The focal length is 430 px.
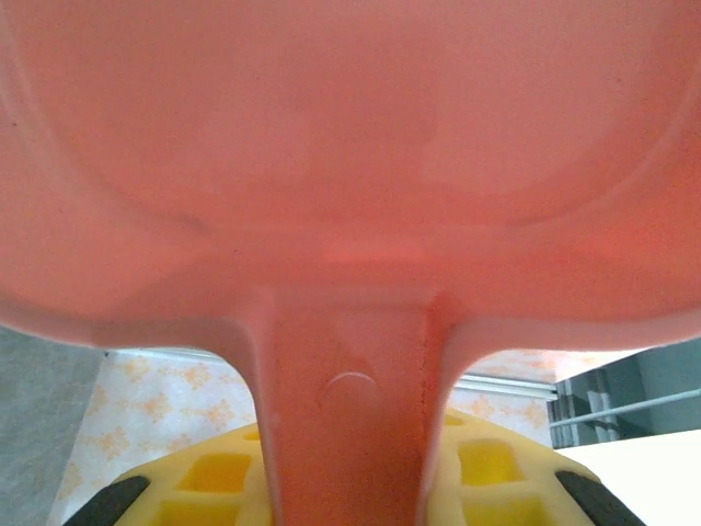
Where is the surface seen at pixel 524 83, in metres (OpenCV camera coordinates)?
(0.032, -0.032, 0.077)

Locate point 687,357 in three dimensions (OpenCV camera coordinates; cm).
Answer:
(185.2, 50.7, 230.9)

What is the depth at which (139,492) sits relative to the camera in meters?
0.061

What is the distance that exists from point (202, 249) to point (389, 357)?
0.127ft

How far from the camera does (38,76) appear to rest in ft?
0.253

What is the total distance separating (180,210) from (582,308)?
0.071 metres

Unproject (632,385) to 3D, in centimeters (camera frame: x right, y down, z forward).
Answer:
(157.3, 66.3, 233.6)

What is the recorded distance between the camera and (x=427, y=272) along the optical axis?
0.228 feet

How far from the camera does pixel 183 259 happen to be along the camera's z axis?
74 mm

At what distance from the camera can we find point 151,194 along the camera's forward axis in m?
0.082

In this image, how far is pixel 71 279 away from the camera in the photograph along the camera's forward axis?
0.065 meters

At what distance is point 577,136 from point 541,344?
4.2 cm

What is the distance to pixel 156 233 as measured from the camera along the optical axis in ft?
0.261

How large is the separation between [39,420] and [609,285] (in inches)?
29.63

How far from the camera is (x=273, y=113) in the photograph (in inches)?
3.13

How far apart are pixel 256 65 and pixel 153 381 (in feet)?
3.027

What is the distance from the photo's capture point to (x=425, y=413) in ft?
0.208

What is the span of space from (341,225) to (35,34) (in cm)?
6.4
